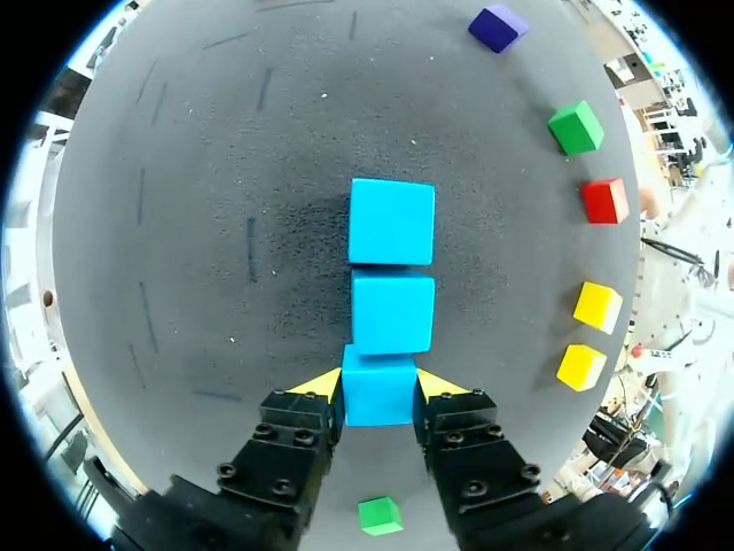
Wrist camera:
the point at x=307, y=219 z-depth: 0.11 metres
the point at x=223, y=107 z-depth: 0.09 metres
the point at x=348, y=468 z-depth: 0.14 metres
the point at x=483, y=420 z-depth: 0.07 metres
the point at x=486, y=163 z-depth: 0.11 metres
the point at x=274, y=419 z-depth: 0.07 metres
